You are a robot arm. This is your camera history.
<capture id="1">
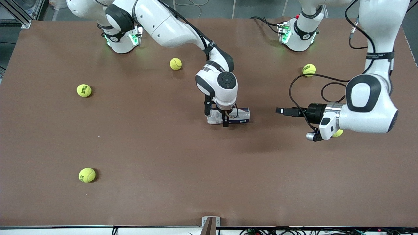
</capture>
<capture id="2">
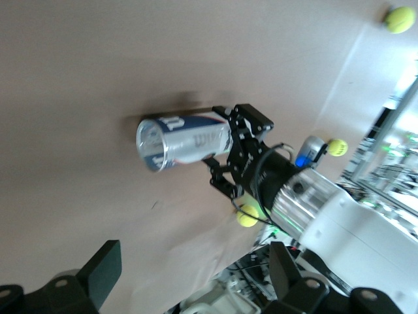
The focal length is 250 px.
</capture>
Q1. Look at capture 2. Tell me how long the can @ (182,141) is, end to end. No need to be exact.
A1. I'd guess 15cm.

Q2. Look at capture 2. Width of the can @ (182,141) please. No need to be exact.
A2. Roughly 7cm.

